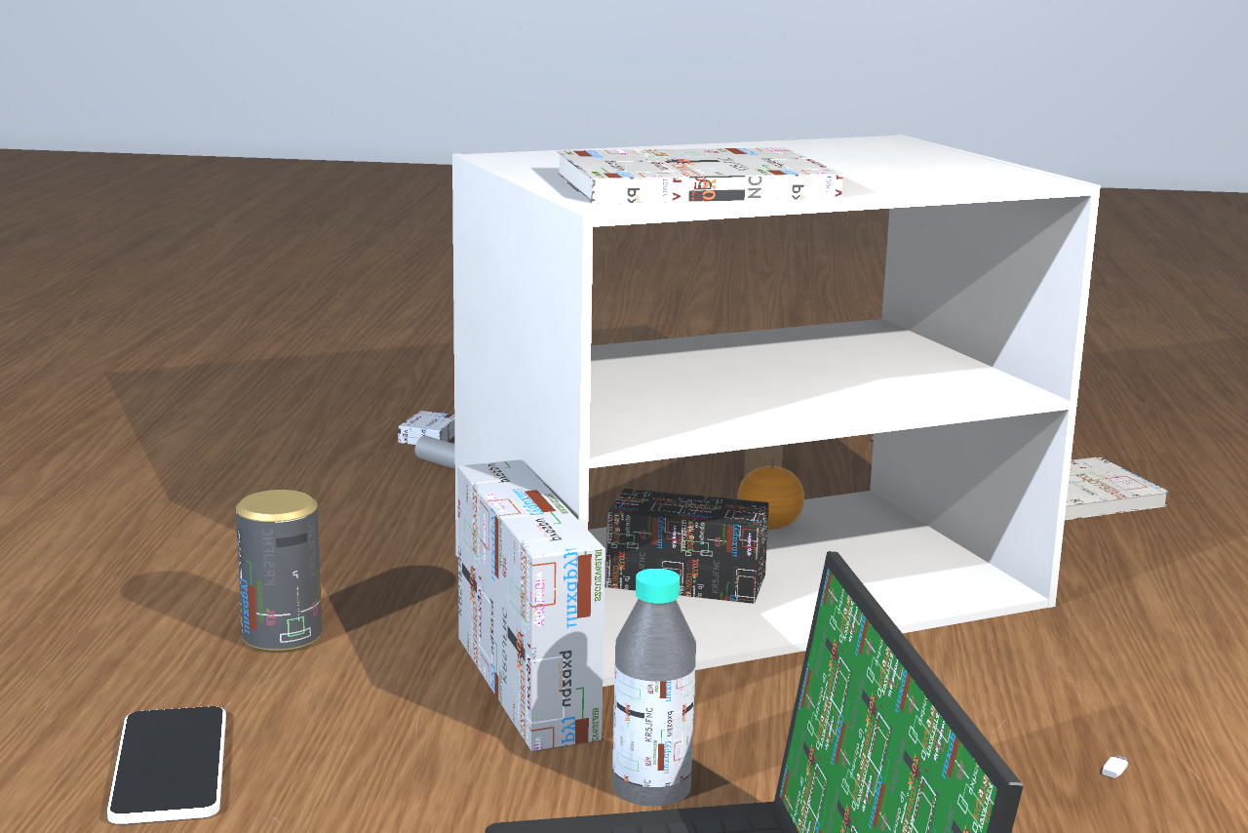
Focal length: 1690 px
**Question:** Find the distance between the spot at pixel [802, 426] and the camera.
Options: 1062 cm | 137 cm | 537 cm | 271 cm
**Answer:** 137 cm

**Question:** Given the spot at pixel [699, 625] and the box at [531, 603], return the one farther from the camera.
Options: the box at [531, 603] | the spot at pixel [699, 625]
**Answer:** the spot at pixel [699, 625]

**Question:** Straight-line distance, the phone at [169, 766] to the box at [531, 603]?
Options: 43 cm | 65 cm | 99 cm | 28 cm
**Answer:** 28 cm

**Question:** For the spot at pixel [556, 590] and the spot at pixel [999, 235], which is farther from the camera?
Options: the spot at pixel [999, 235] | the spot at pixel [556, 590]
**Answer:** the spot at pixel [999, 235]

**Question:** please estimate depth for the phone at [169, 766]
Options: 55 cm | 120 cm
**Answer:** 120 cm

